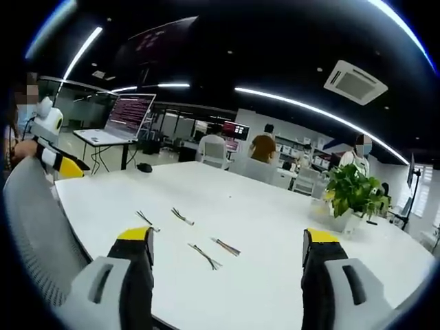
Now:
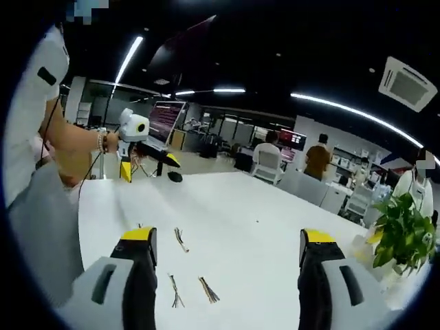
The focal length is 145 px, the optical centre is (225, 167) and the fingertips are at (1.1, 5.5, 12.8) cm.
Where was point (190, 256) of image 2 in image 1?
[198, 226]
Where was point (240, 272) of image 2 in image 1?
[241, 230]
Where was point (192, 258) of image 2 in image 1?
[200, 227]
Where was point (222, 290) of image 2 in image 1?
[237, 244]
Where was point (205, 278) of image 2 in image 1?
[220, 239]
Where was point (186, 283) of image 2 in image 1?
[209, 247]
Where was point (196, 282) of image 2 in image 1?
[215, 244]
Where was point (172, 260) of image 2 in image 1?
[184, 233]
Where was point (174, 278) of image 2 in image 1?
[198, 246]
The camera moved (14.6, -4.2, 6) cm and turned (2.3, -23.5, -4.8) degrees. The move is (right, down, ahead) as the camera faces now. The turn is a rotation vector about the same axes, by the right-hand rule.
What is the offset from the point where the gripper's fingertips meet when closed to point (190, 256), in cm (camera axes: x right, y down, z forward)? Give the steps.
In image 1: (198, 226)
Lens distortion: large, but it has little effect on this depth
Without the rotation = (198, 226) rotated by (-2.3, 23.5, 4.8) degrees = (253, 233)
Parallax in x = 253 - 190 = 63 px
Pixels from centre = 253 - 225 = 28 px
Depth = (focal length · move right - pixels from centre · move ahead) / parallax = (145 · 14.6 - 28 · 6) / 63 = (2117 - 168) / 63 = 1949 / 63 = 30.9 cm
Right of the camera ≈ -8.7 cm
Down from the camera ≈ 22.4 cm
From the fingertips = (right, down, depth) - fingertips = (-8.7, 22.4, 30.9) - (1.1, 5.5, 12.8) = (-9.8, 16.9, 18.1) cm
Between the fingers? no
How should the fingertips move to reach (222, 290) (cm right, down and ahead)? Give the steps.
In image 1: (237, 244)
Lens distortion: large, but it has little effect on this depth
Without the rotation = (237, 244) rotated by (-2.3, 23.5, 4.8) degrees = (296, 265)
Parallax in x = 296 - 222 = 74 px
Pixels from centre = 296 - 225 = 71 px
Depth = (focal length · move right - pixels from centre · move ahead) / parallax = (145 · 14.6 - 71 · 6) / 74 = (2117 - 426) / 74 = 1691 / 74 = 22.9 cm
Right of the camera ≈ -0.6 cm
Down from the camera ≈ 26.7 cm
From the fingertips = (right, down, depth) - fingertips = (-0.6, 26.7, 22.9) - (1.1, 5.5, 12.8) = (-1.7, 21.2, 10.1) cm
Between the fingers? no
